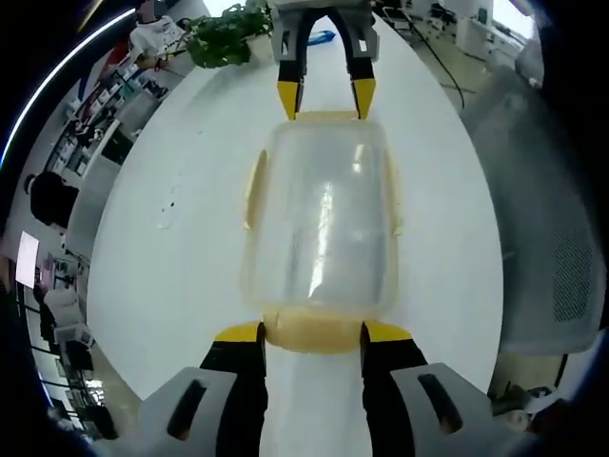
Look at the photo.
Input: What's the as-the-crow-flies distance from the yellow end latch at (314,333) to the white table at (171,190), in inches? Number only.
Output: 17
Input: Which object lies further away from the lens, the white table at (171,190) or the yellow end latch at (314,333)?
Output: white table
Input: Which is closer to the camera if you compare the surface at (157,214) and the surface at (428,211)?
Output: surface at (428,211)
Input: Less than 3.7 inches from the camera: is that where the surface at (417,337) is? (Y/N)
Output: N
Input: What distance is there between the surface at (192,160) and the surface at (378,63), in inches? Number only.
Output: 21
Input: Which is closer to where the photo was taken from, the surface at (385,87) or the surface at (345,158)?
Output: surface at (345,158)
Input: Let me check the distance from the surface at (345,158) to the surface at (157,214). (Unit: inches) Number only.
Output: 16
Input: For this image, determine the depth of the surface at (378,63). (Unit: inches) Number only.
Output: 15
